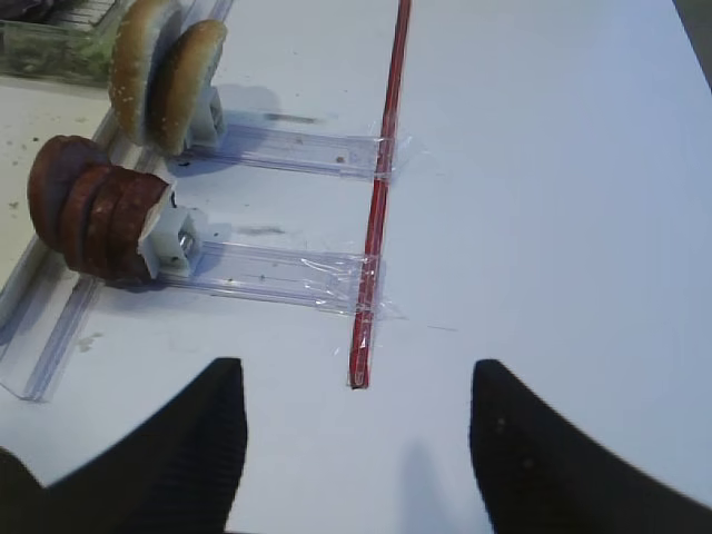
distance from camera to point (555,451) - 81 millimeters
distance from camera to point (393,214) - 367 millimeters
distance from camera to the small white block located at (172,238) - 297 millimeters
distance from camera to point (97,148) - 306 millimeters
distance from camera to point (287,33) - 484 millimeters
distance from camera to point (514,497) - 92 millimeters
